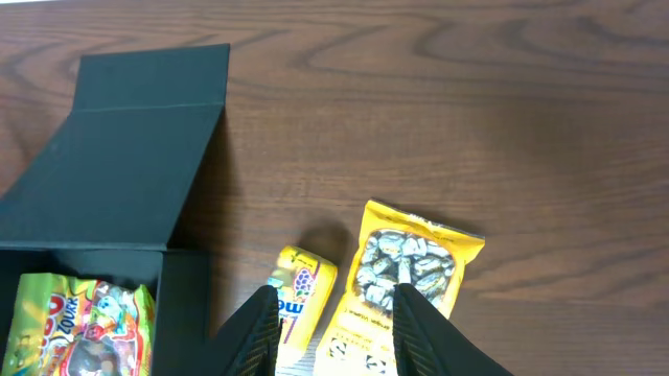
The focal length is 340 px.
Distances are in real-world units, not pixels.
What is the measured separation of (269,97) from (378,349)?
27.9cm

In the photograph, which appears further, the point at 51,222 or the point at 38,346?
the point at 38,346

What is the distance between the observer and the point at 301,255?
292 mm

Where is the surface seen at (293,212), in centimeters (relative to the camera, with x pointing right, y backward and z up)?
(-4.0, -35.4, -2.7)

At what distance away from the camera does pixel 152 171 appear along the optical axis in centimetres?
33.5

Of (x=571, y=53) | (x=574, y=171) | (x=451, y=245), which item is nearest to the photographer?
(x=451, y=245)

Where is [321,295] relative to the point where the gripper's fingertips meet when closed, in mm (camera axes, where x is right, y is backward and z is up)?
(-8, -196, -58)

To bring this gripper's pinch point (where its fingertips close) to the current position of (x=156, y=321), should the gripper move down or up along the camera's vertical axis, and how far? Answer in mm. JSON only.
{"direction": "down", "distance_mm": 74}

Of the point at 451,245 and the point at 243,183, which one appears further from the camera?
the point at 243,183

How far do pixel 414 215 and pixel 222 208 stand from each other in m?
0.201

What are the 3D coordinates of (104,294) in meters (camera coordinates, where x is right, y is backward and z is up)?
(-0.235, -0.348, -0.112)

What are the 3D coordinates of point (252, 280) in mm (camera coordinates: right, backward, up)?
(-81, -347, -96)

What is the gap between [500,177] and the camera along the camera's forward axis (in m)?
0.330

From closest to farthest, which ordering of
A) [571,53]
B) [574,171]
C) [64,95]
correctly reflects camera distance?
[574,171] → [571,53] → [64,95]

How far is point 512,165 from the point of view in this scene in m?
0.330

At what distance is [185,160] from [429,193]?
0.803 ft

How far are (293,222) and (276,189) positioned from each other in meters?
0.040

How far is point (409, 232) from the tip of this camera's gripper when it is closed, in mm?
226

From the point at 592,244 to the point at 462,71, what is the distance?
0.679 feet

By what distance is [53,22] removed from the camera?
0.448 meters

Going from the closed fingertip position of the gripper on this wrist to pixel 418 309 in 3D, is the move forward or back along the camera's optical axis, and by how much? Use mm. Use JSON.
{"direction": "back", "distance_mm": 19}

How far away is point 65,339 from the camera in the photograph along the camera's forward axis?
33.8 centimetres

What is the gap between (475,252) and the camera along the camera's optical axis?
0.970 ft

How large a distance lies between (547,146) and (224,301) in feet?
1.172

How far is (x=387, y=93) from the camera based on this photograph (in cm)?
36.2

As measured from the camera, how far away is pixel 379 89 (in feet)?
1.196
